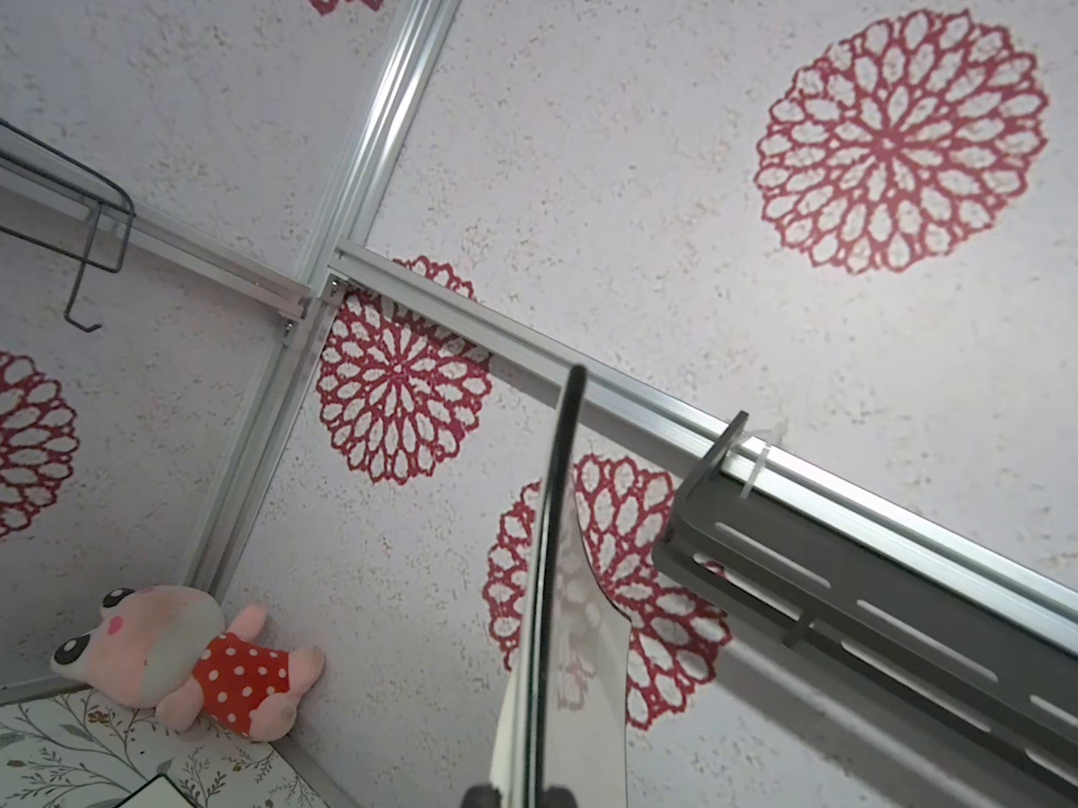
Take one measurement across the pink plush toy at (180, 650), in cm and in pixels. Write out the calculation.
True size ≈ 18.2 cm
Opposite edges: (101, 612), (296, 706)
Size in the image = √((296 − 101)² + (706 − 612)²) = 216 px
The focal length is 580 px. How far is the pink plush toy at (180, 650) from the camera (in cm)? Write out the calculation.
Depth = focal length × true size ÷ size in the image = 580 × 18.2 ÷ 216 = 48.9 cm
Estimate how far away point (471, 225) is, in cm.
54.3
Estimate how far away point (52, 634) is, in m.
0.543
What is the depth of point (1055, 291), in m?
0.359
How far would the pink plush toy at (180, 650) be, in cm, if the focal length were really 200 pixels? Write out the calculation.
Depth = focal length × true size ÷ size in the image = 200 × 18.2 ÷ 216 = 16.9 cm
